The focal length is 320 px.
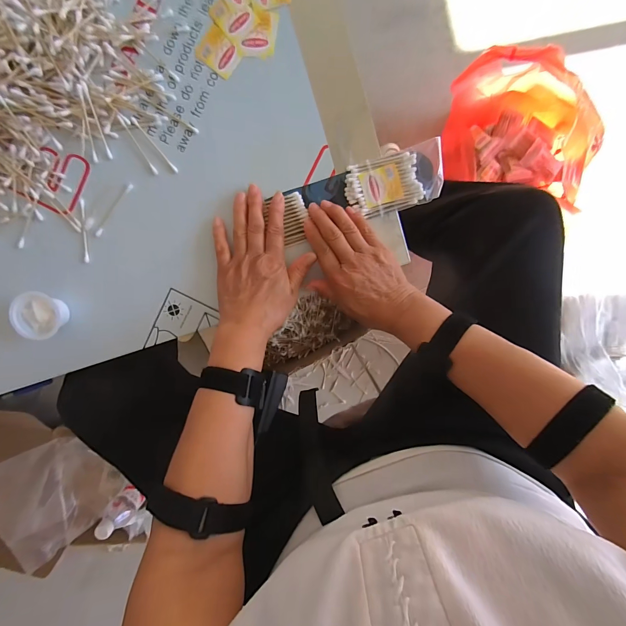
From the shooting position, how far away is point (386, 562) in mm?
169

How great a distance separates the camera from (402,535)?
0.587 feet

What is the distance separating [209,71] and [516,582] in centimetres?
49.2

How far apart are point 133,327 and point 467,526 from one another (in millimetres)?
384

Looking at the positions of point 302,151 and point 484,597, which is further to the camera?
point 302,151

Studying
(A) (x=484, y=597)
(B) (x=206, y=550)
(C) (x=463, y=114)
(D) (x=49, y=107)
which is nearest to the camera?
(A) (x=484, y=597)

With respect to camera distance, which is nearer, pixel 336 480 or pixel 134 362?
pixel 336 480

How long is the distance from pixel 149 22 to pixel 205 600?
20.97 inches

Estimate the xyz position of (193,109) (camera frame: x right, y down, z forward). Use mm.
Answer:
(-135, -229, 358)

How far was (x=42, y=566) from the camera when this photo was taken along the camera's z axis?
30.13 inches

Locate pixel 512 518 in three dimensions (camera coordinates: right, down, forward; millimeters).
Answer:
(106, 110, 169)

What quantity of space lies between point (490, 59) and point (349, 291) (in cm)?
62.4

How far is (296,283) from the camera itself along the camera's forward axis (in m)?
0.36

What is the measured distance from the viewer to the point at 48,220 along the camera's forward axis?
0.36 meters

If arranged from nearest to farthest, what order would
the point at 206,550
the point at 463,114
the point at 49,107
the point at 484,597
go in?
the point at 484,597 < the point at 206,550 < the point at 49,107 < the point at 463,114

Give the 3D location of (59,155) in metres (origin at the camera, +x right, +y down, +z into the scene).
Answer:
(-0.287, -0.178, 0.358)

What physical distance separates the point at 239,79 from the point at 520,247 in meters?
0.37

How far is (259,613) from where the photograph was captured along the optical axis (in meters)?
0.18

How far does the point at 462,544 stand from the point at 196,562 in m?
0.19

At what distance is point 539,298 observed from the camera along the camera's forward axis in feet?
1.16

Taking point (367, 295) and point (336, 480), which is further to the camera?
point (367, 295)

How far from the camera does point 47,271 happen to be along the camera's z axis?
0.37m

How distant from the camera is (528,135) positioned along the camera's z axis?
710 mm
